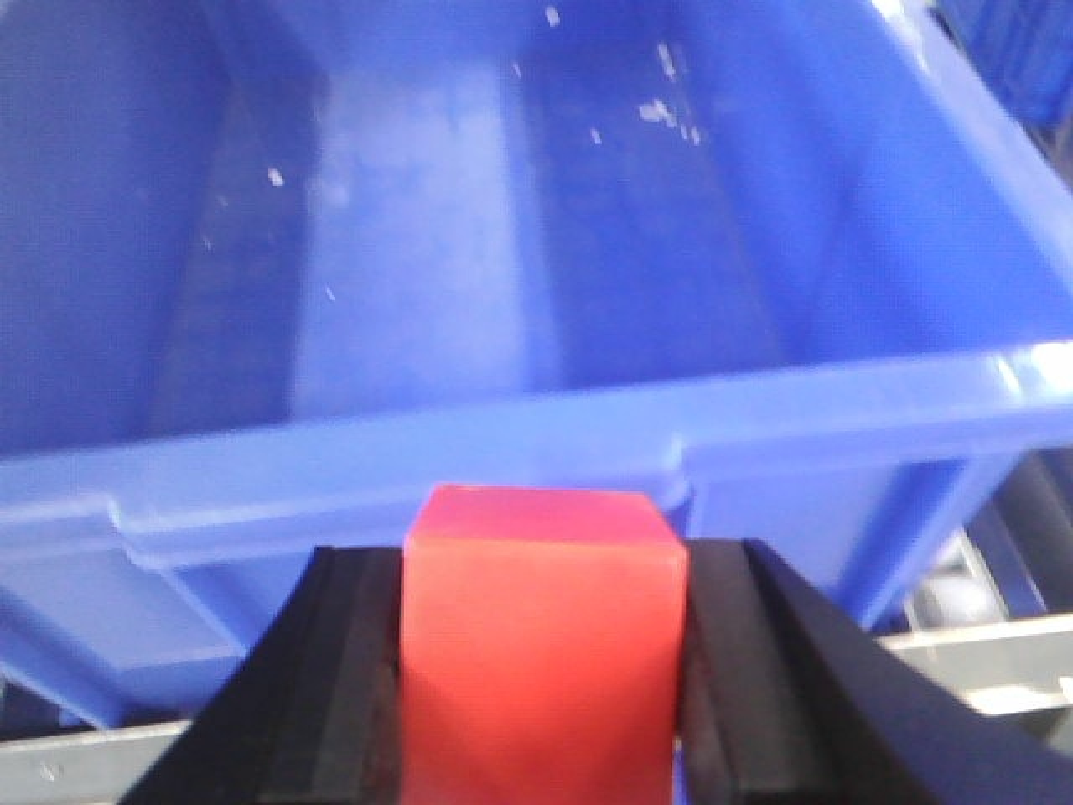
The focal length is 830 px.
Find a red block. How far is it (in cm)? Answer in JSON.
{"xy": [545, 596], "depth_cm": 9.4}
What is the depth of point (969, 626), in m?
0.334
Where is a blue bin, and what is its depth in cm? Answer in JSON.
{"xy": [725, 259], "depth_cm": 46.0}
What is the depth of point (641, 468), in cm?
18.1
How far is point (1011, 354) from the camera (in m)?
0.192
